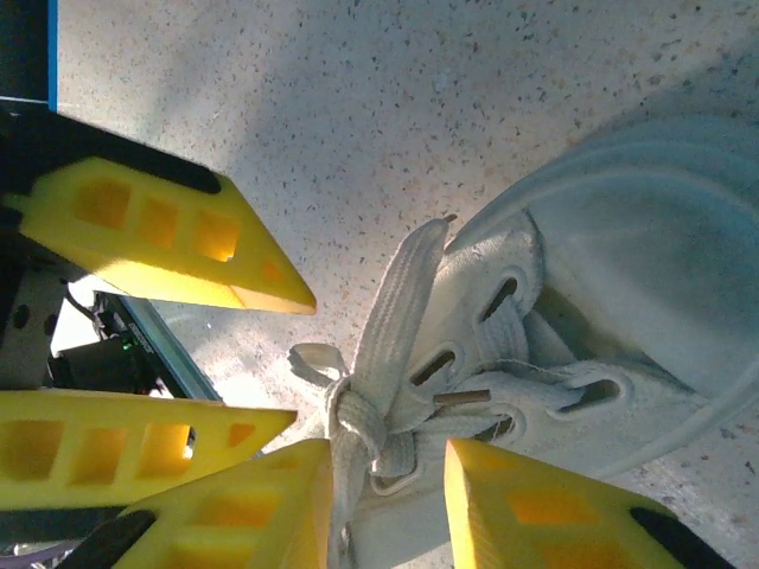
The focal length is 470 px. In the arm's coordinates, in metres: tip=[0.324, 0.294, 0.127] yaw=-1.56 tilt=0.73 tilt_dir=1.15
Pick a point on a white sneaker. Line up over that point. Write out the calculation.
White sneaker: pixel (586, 314)
Where the gripper would land: (503, 384)
Error right in the image ≈ 0.017 m
Error up in the image ≈ 0.021 m
Image right, in the arm's axes = (cos(yaw), sin(yaw)) = (cos(-1.56), sin(-1.56)) = (0.011, -1.000)
Image up, in the arm's axes = (-sin(yaw), cos(yaw)) = (1.000, 0.011)
Move = error right * image right + error up * image up = 0.017 * (0.011, -1.000) + 0.021 * (1.000, 0.011) = (0.021, -0.017) m
Goal = tip + move = (0.324, 0.294) + (0.021, -0.017) = (0.345, 0.277) m
Length of the move = sqrt(0.021^2 + (-0.017)^2) = 0.027 m
Lined up to begin with (within 0.02 m)? 0.027 >= 0.02, so no
